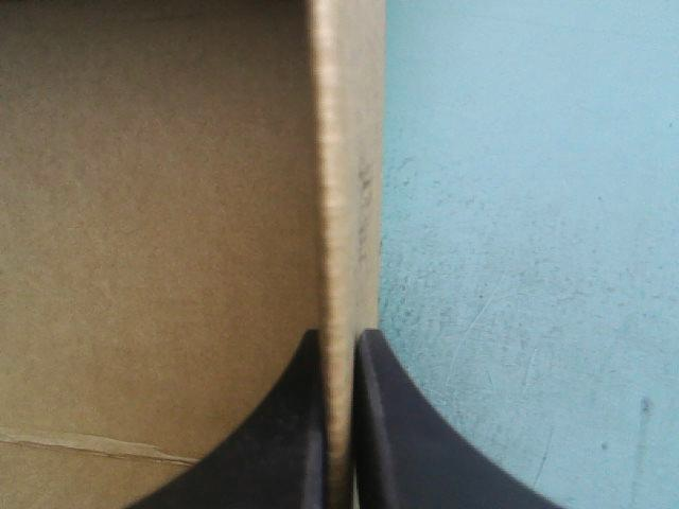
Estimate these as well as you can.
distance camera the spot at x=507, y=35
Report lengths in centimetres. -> 46.4 cm
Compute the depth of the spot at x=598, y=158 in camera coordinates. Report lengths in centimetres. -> 40.6 cm
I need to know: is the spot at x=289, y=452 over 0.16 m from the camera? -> no
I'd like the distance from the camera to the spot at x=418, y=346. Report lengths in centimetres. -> 36.0 cm
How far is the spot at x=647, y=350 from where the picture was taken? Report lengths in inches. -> 13.7 in
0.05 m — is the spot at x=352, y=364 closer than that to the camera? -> no
